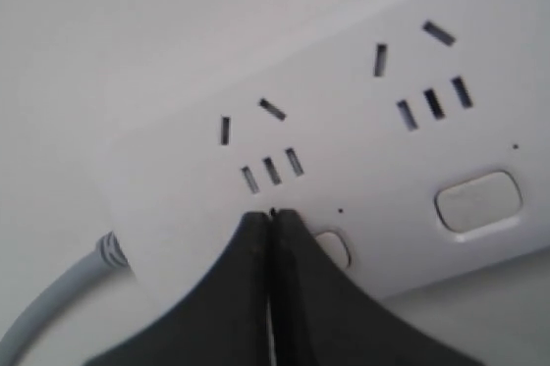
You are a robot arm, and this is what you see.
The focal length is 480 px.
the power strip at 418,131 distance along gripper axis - 5 mm
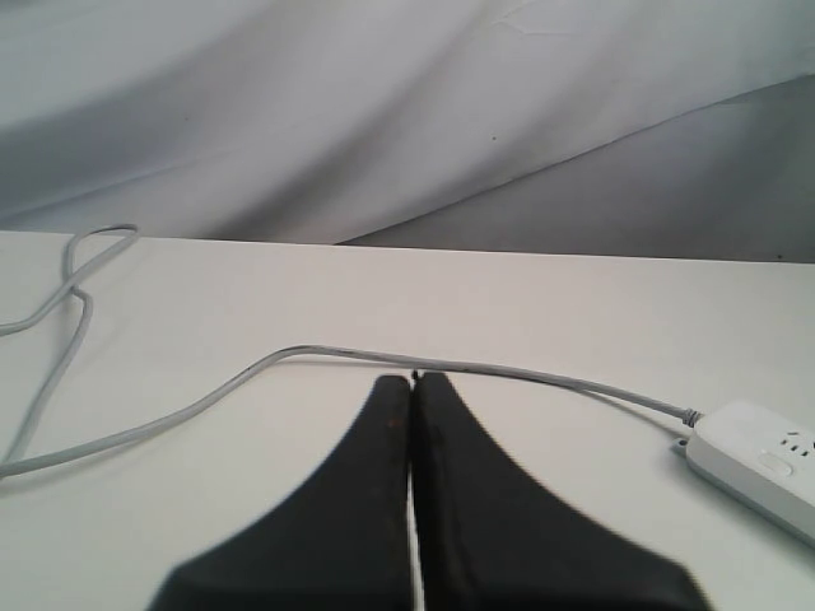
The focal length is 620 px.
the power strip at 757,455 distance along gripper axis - 219 mm
